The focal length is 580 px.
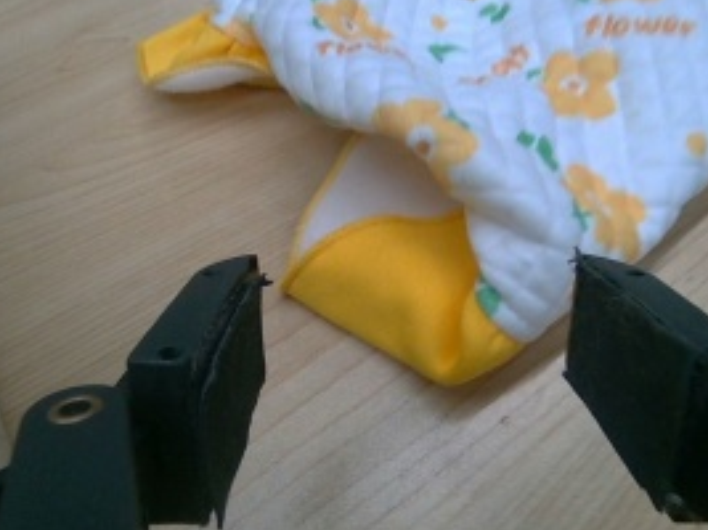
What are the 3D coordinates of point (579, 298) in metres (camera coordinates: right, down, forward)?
(0.038, 0.006, 0.098)

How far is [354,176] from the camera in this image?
0.587 ft

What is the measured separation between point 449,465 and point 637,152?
10.1 cm

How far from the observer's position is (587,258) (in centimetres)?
9.8

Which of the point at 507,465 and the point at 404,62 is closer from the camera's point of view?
the point at 507,465

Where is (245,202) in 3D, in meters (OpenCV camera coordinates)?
(-0.037, -0.021, 0.196)

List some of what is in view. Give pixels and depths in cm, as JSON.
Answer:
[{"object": "yellow cuff", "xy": [399, 287], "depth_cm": 15.3}]

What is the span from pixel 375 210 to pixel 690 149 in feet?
0.297

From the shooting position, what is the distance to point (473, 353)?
0.145 meters

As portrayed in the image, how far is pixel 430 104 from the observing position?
0.494 ft

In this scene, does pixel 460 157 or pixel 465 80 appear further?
pixel 465 80

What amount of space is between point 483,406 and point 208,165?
0.412 feet

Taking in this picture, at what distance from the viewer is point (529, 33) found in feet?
0.630

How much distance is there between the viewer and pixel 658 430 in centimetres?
7.6

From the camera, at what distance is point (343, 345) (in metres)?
0.165

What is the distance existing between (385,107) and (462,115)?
0.069 feet

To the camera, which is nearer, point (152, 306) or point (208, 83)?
point (152, 306)

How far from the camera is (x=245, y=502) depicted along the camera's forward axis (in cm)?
14.4
